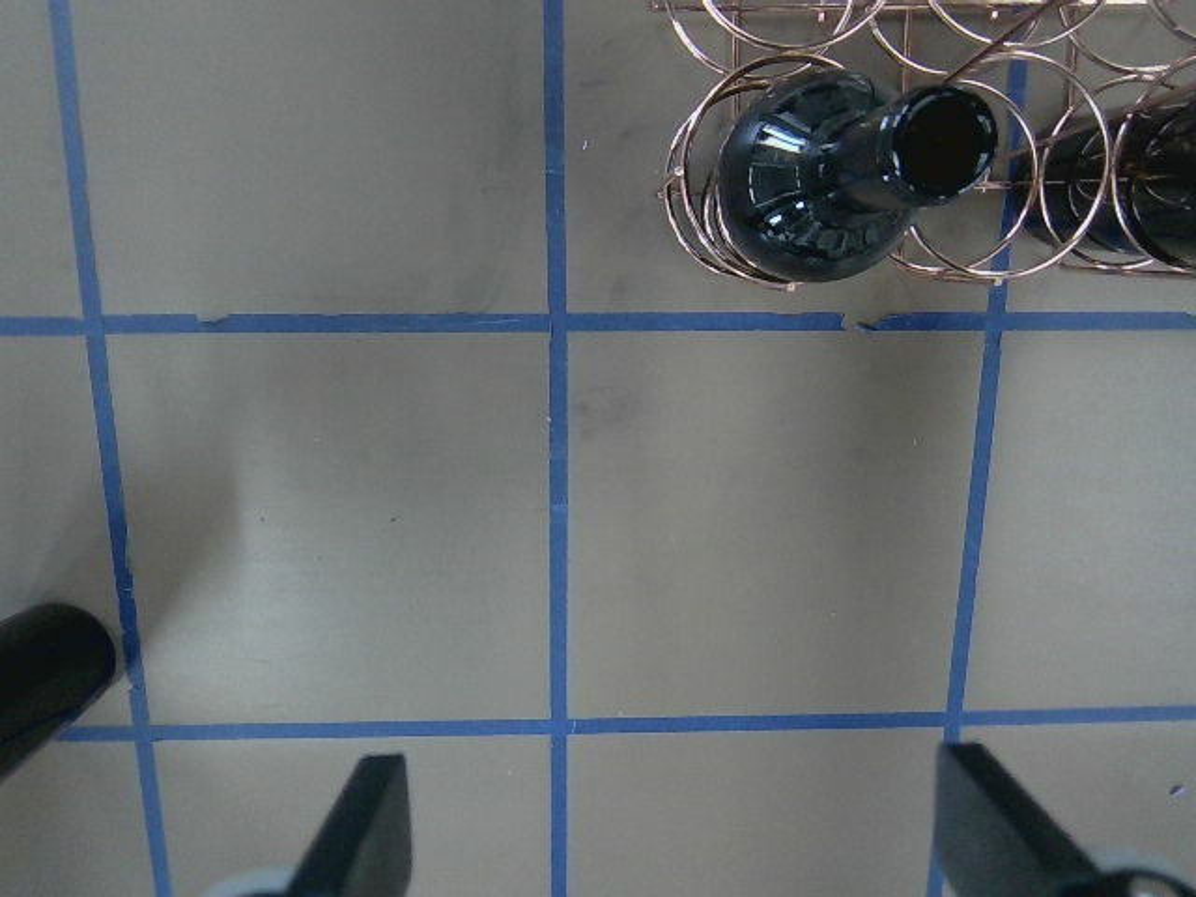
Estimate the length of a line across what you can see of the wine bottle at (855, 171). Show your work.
Actual span ≈ 6.6 cm
Endpoints: (782, 80), (904, 232)
Span in pixels = √((904 − 782)² + (232 − 80)²) = 195 px
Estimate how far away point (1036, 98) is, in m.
0.443
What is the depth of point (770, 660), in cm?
51.0
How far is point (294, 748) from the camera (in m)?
0.512
